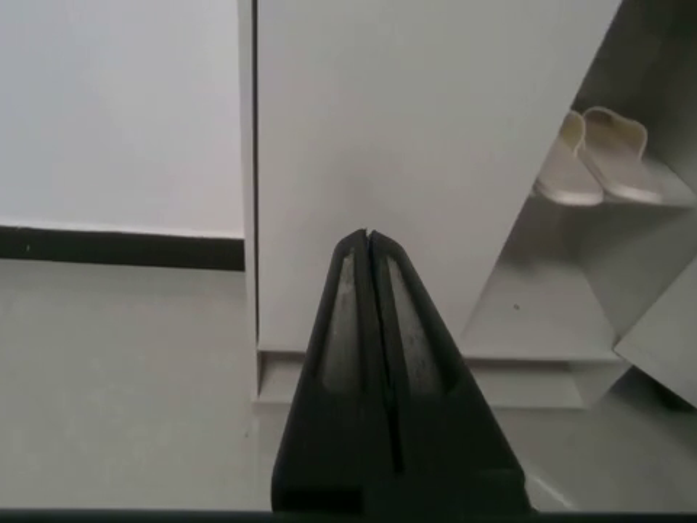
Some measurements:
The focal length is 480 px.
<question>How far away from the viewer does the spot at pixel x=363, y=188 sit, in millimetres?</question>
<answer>380 millimetres</answer>
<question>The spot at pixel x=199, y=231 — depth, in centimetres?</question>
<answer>73.3 centimetres</answer>
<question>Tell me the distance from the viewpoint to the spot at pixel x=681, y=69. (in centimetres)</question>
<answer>54.9 centimetres</answer>
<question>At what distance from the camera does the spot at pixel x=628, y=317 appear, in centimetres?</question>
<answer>60.4 centimetres</answer>
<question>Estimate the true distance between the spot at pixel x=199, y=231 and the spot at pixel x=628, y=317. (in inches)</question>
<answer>23.9 inches</answer>
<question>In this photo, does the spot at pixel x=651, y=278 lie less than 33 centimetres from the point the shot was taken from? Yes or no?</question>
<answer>no</answer>
